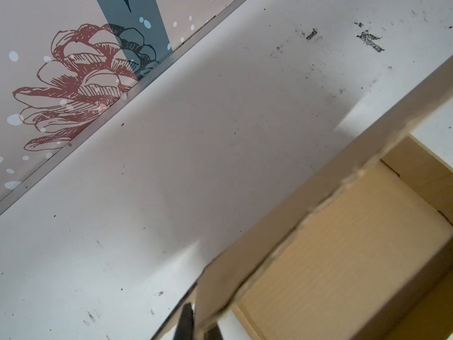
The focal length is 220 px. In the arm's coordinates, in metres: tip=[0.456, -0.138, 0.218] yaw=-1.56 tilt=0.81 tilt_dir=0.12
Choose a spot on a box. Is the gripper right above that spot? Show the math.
Box: at (356, 281)
Spot straight below the gripper: (214, 283)
Gap right in the image ≈ 0.175 m
Gap up in the image ≈ 0.002 m
Image right, in the arm's axes = (cos(yaw), sin(yaw)) = (cos(-1.56), sin(-1.56)) = (0.011, -1.000)
Image up, in the arm's axes = (-sin(yaw), cos(yaw)) = (1.000, 0.011)
Move = gap right × image right + gap up × image up = 0.175 × (0.011, -1.000) + 0.002 × (1.000, 0.011) = (0.004, -0.175) m
Goal = tip + move = (0.456, -0.138) + (0.004, -0.175) = (0.460, -0.313) m
Length of the move = √(0.004² + (-0.175)²) = 0.175 m
Lined up (within 0.02 m)? 0.175 ≥ 0.02, so no
